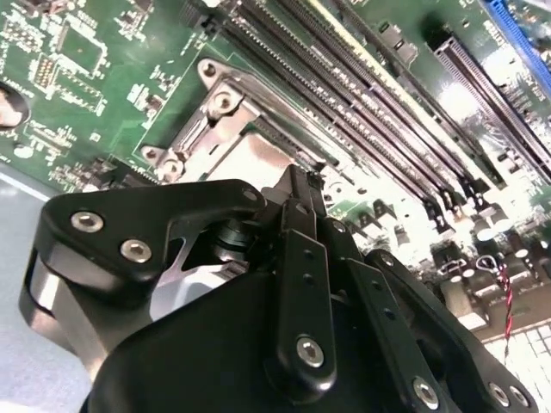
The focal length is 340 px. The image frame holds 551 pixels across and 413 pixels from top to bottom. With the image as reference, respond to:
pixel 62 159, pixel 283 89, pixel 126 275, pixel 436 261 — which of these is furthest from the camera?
pixel 436 261

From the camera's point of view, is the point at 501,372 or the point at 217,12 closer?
the point at 501,372

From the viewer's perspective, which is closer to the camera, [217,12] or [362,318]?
[362,318]

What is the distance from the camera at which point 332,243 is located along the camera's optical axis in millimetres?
113

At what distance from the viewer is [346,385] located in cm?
6.7

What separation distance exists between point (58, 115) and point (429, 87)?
0.554 ft

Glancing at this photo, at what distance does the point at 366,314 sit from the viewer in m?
0.08

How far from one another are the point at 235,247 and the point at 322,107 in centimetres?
7.3

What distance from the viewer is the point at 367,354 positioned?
0.07 metres

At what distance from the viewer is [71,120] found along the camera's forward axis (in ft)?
0.54

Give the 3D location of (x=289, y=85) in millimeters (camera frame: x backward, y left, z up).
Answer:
(-140, -6, 49)

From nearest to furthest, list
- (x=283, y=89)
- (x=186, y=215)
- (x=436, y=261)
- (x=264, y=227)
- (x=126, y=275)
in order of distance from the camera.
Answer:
(x=126, y=275) < (x=186, y=215) < (x=264, y=227) < (x=283, y=89) < (x=436, y=261)

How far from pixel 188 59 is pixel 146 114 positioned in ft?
0.12

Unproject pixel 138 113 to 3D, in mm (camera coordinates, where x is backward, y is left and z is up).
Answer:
(-158, 63, 43)

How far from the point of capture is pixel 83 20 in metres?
0.13

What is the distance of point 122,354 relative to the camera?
0.184 feet

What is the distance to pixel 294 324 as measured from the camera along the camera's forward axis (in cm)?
6.8

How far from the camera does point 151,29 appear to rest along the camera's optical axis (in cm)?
13.3

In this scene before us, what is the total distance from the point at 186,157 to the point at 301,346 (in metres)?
0.13

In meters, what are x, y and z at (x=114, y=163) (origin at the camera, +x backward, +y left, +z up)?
(-0.178, 0.084, 0.022)

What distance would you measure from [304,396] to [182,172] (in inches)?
5.27

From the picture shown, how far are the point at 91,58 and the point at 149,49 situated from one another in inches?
1.05
